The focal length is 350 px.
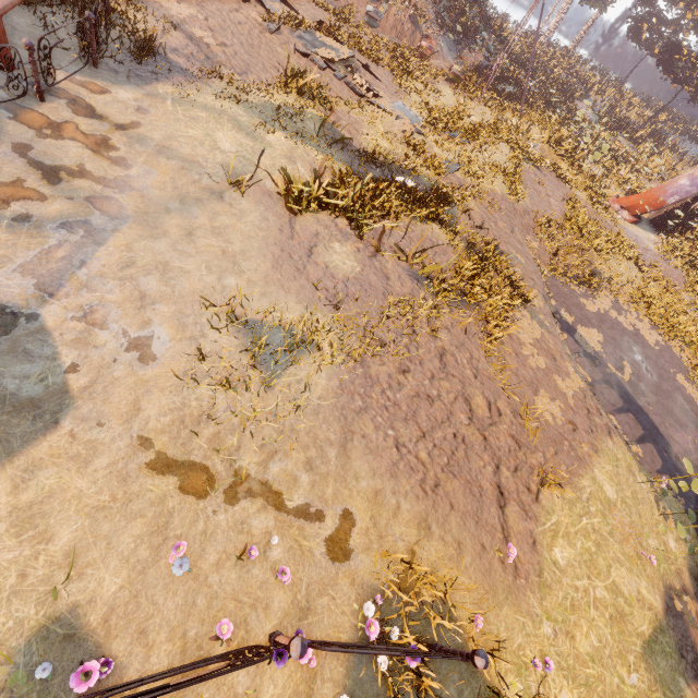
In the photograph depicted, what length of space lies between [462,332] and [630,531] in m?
5.08

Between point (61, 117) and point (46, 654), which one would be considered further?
point (61, 117)

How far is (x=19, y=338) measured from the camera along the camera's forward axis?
427 centimetres

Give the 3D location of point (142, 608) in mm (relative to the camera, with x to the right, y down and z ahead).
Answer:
(-2041, 2559, 3447)

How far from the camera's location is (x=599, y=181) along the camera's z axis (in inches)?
758

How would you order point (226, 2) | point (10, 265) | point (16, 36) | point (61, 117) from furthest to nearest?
point (226, 2) > point (16, 36) > point (61, 117) > point (10, 265)

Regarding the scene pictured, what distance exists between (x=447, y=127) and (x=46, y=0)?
14.0m

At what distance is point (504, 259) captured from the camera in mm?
10852

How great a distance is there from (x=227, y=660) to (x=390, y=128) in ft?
47.7

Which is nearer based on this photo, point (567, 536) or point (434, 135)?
point (567, 536)

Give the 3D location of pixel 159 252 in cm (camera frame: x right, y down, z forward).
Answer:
(-310, -158, 573)

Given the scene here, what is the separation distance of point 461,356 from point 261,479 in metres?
4.89

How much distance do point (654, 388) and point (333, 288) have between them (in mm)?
11825

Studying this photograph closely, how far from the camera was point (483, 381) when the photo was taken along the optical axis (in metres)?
7.37

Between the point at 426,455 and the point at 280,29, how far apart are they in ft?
56.1

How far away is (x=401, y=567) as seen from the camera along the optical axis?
14.5 feet

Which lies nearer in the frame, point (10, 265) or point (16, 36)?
point (10, 265)

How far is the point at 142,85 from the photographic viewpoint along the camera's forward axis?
798 centimetres

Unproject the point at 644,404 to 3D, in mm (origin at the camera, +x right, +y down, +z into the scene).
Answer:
(9127, 1704, 10797)

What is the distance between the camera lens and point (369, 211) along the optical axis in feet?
27.9

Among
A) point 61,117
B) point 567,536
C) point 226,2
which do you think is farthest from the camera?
point 226,2

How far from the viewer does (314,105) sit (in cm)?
1142

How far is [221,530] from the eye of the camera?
4.07 meters
